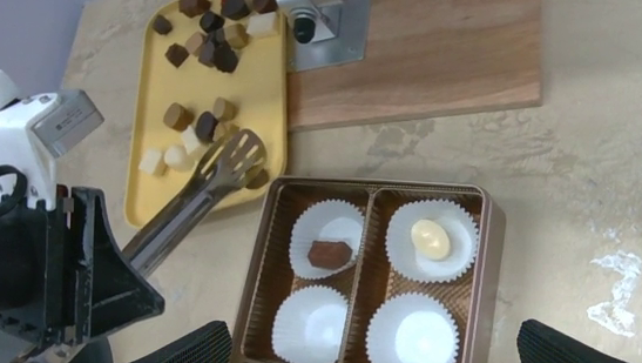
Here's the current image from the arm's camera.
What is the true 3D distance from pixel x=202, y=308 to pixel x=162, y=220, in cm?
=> roughly 14.8 cm
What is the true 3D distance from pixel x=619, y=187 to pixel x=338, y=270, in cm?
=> roughly 23.6 cm
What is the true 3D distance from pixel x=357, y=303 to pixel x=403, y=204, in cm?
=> roughly 9.0 cm
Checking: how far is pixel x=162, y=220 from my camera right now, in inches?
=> roughly 16.7 in
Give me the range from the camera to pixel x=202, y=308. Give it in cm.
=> roughly 53.5 cm
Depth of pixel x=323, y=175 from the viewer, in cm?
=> roughly 50.9 cm
